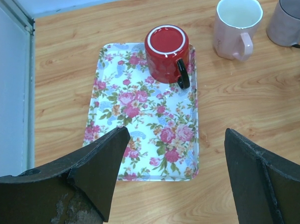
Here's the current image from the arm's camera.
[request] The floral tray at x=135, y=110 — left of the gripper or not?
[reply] Yes
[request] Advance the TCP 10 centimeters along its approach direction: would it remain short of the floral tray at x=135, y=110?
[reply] Yes
